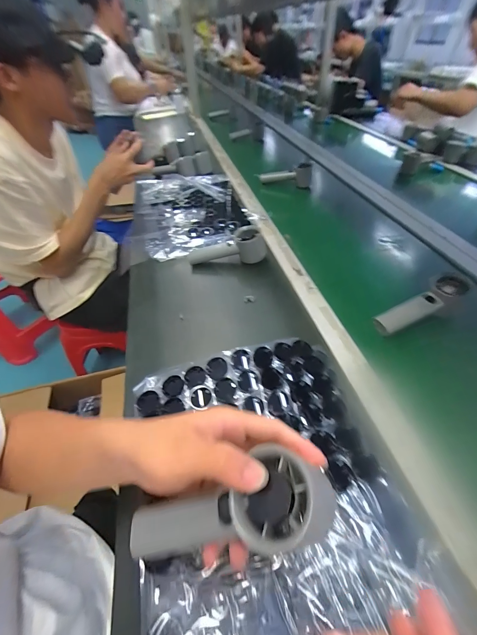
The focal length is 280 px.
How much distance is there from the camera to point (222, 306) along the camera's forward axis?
0.506 metres

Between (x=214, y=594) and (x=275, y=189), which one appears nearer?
(x=214, y=594)

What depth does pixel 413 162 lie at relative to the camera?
3.072ft

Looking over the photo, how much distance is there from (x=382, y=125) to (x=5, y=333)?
7.524 ft

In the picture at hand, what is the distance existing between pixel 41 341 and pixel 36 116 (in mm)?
977

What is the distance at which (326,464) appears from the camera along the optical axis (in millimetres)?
226

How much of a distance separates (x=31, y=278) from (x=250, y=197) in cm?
65.1

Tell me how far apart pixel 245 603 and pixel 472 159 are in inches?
53.93

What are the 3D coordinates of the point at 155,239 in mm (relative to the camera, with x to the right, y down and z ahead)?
(-193, -180, 652)

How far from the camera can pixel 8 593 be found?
24.8 centimetres

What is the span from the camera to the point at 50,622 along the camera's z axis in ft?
0.935

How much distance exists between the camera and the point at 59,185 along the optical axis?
745 mm

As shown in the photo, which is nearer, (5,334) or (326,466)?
(326,466)

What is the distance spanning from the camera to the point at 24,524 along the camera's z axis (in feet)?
1.274

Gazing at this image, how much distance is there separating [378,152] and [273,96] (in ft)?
3.181

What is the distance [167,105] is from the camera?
6.024 ft

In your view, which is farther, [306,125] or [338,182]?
[306,125]

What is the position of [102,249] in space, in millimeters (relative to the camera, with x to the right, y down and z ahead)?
(-443, -220, 916)

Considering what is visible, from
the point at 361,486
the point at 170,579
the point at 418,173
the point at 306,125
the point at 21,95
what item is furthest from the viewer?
the point at 306,125

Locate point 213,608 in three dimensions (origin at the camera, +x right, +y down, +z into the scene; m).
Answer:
(-0.021, 0.246, 0.238)

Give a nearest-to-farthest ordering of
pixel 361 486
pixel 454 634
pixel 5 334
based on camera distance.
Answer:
pixel 454 634
pixel 361 486
pixel 5 334

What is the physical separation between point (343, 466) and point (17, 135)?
36.34 inches

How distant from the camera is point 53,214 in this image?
0.679m
